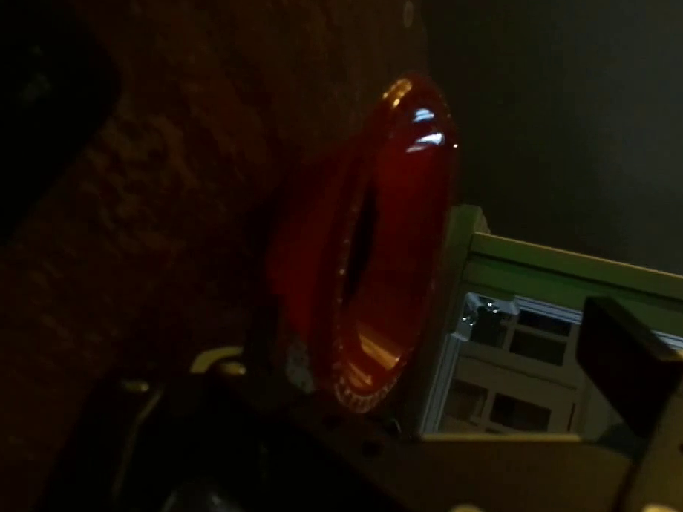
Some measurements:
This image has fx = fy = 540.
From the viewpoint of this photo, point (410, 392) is 39.1 centimeters away.
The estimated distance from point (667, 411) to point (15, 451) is 14.6 centimeters.
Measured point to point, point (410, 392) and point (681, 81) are 126.5 centimeters apart.
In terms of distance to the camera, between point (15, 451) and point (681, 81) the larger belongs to point (681, 81).
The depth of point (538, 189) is 179.5 centimeters.
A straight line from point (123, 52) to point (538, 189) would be 180.7 centimeters long.
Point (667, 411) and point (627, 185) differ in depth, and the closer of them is point (667, 411).
